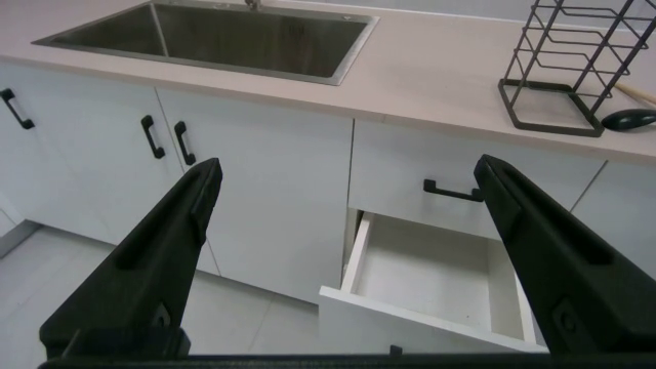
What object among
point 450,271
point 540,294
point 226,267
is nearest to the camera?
point 540,294

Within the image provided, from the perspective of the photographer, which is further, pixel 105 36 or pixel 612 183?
pixel 105 36

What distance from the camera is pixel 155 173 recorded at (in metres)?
0.786

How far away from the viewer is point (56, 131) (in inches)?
31.09

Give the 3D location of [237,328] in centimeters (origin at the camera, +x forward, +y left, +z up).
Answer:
(101.3, 27.3, -41.3)

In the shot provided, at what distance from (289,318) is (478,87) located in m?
0.820

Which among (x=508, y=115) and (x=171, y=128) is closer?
(x=508, y=115)

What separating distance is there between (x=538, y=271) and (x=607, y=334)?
26 mm

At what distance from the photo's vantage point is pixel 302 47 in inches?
35.87

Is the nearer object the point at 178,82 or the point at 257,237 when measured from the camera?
the point at 178,82

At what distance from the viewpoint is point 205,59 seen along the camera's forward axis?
1014mm

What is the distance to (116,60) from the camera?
0.650 m

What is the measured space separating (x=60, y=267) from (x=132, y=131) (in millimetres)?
753

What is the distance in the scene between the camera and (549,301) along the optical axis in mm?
90

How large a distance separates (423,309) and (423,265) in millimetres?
107

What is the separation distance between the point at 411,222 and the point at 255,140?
463 millimetres

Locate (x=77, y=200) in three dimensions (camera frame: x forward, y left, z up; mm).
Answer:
(964, 721, -25)

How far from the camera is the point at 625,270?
7.8 centimetres

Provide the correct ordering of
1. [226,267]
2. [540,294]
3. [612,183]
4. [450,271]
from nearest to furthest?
1. [540,294]
2. [612,183]
3. [450,271]
4. [226,267]

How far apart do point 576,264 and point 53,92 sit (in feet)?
3.027

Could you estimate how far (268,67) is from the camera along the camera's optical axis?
0.974 meters

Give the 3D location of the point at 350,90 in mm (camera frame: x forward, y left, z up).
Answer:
(570, -38, 171)

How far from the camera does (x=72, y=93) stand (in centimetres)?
69.3
